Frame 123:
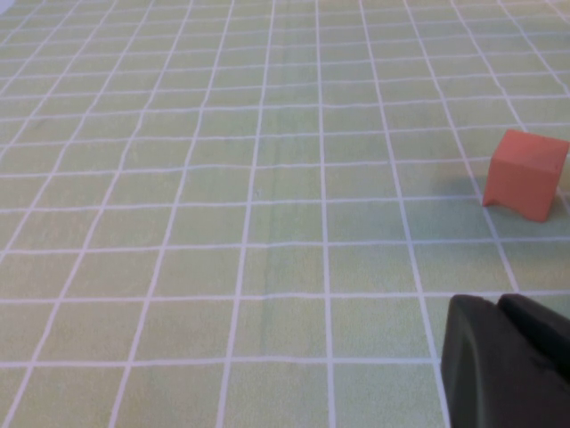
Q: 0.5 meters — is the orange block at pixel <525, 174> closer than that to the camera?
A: yep
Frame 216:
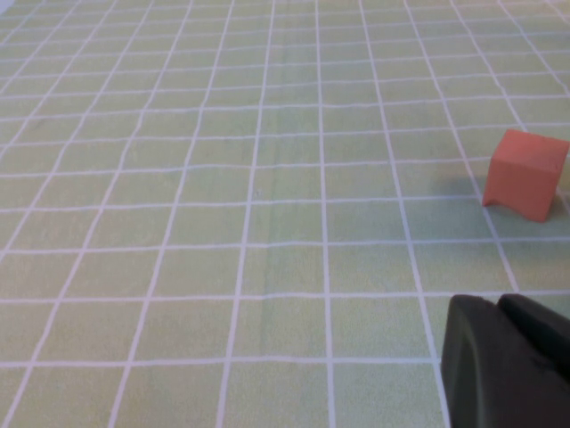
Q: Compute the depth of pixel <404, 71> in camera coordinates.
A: 0.482 meters
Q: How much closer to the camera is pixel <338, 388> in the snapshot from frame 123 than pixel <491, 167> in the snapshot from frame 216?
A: 0.067 meters
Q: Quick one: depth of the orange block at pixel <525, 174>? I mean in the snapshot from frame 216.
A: 0.310 meters
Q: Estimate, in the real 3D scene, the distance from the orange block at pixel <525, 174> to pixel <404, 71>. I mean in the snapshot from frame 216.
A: 0.205 meters
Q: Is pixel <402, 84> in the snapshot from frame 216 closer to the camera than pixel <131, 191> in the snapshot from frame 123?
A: nope
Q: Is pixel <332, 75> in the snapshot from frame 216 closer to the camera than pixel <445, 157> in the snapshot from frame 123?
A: nope
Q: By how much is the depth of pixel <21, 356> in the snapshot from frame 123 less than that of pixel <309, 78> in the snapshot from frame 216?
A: 0.208 meters
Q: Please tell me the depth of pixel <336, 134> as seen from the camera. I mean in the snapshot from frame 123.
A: 0.414 meters
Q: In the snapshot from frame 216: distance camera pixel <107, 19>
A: 0.645 meters
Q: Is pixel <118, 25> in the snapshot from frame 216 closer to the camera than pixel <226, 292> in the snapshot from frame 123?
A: nope
